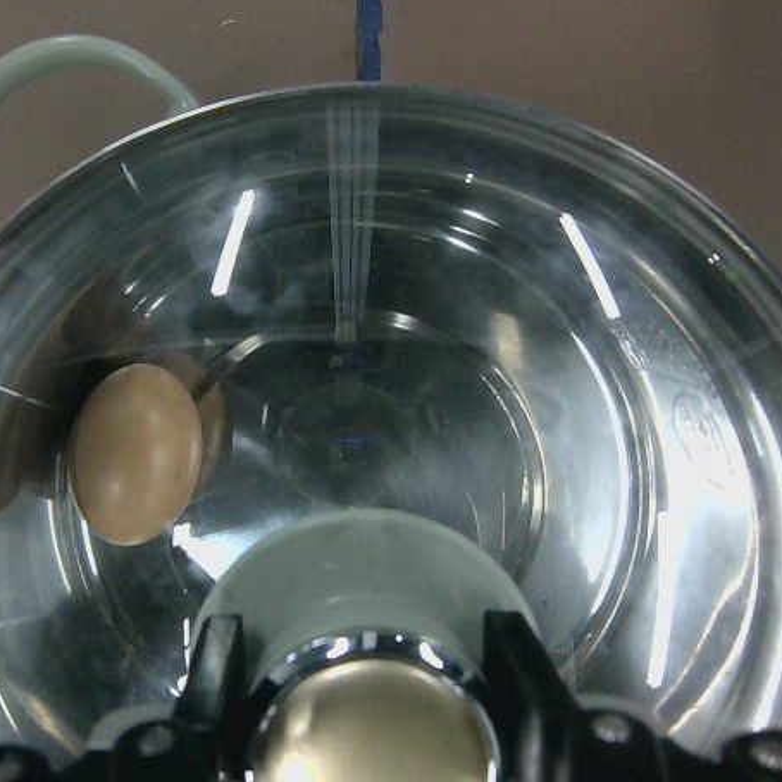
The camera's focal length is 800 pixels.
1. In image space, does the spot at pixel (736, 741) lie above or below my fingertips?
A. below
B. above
A
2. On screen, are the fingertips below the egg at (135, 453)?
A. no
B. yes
B
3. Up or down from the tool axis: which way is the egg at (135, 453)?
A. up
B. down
A
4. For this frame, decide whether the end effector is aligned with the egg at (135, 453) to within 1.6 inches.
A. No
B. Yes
A
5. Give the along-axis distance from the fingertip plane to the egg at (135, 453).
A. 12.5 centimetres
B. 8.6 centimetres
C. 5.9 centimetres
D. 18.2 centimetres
B
